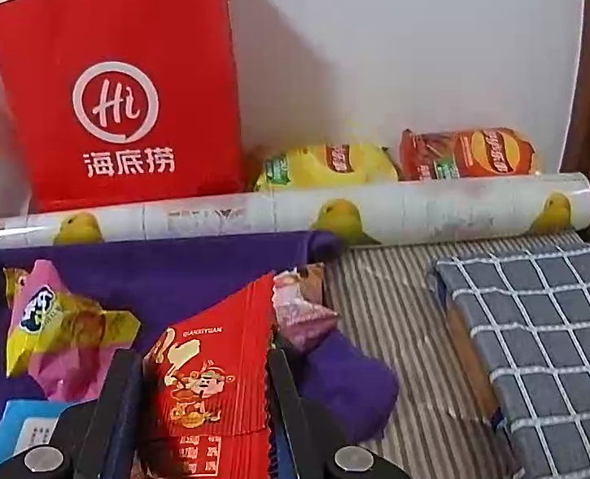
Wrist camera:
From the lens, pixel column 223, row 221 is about 0.46 m away.
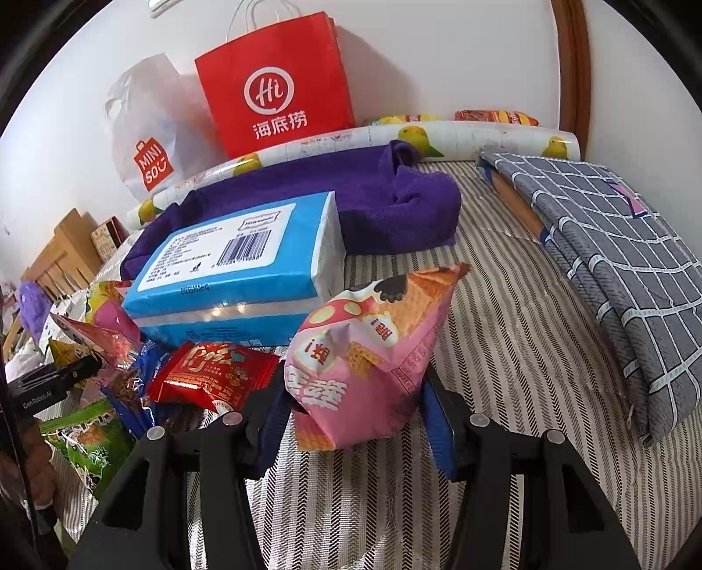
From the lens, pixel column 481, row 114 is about 0.37 m away.
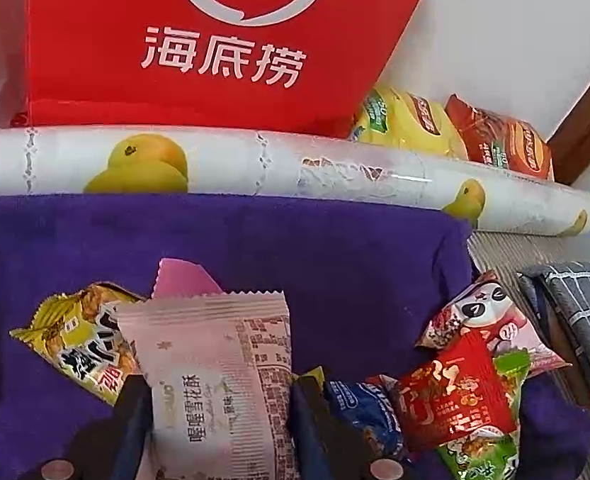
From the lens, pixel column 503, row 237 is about 0.42 m away.
